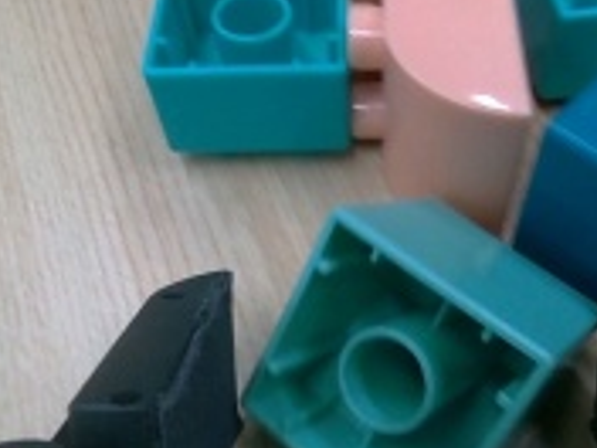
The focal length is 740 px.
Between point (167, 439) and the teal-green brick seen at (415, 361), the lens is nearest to point (167, 439).
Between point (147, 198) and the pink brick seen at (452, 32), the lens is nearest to the pink brick seen at (452, 32).
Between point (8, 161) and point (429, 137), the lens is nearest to point (429, 137).
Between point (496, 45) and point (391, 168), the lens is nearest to point (496, 45).
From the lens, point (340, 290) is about 0.097 m away.
